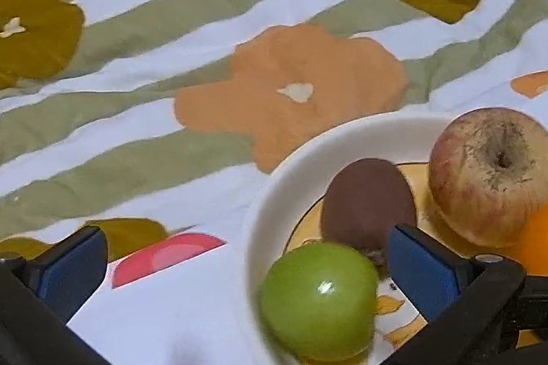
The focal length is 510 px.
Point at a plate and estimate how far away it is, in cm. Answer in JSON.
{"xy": [282, 217], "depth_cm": 26.2}
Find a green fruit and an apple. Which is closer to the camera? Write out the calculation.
Green fruit: pixel (316, 298), depth ≈ 19.4 cm
Apple: pixel (496, 165), depth ≈ 21.9 cm
Compare the depths: 19.4 < 21.9
Closer to the camera: green fruit
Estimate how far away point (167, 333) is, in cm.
23.9
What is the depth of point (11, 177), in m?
0.576
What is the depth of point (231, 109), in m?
0.605
